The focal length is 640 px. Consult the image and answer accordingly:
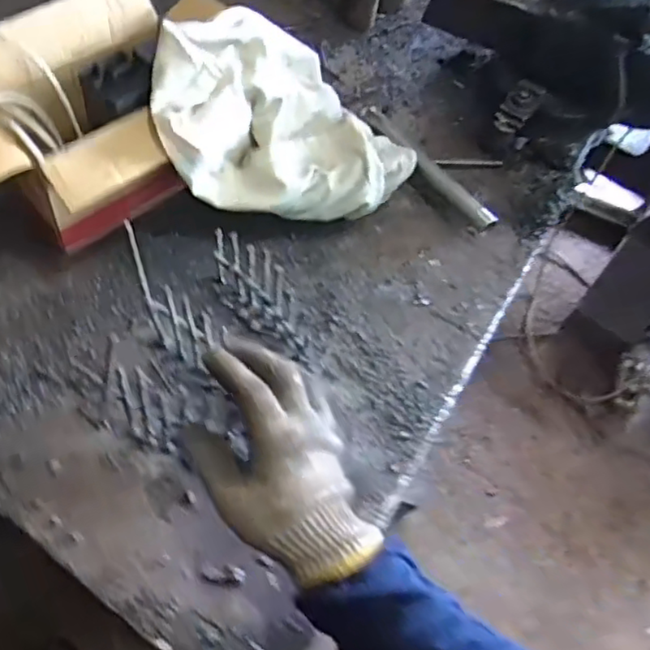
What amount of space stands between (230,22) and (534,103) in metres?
0.379

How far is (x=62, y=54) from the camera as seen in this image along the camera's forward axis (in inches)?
22.87

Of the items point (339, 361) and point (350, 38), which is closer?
point (339, 361)

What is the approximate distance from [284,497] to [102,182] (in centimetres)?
31.2

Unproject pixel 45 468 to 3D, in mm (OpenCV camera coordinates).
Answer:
(-241, 122, 547)

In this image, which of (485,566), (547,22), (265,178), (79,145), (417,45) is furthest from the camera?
(485,566)

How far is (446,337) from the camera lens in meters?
0.675

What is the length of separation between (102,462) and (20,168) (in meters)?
0.266

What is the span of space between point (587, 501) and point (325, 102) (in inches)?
50.60

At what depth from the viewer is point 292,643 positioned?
0.514 meters

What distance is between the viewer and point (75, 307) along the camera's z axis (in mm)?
628

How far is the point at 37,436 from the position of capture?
22.04 inches

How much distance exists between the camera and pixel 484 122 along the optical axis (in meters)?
0.835

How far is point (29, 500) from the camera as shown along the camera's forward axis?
531mm

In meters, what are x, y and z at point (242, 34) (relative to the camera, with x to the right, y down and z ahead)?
(-0.082, -0.289, 0.601)

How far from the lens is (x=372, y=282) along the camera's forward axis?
2.289 ft

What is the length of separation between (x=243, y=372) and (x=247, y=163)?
0.288 meters

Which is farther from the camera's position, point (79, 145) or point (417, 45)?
point (417, 45)

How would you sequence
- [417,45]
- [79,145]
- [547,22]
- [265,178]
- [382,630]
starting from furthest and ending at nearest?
[417,45], [547,22], [265,178], [79,145], [382,630]

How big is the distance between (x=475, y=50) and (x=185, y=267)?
51.5cm

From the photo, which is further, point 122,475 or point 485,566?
point 485,566

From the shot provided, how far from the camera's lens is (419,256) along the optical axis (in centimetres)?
71.5

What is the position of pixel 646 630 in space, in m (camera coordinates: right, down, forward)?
(0.665, 0.629, 1.514)
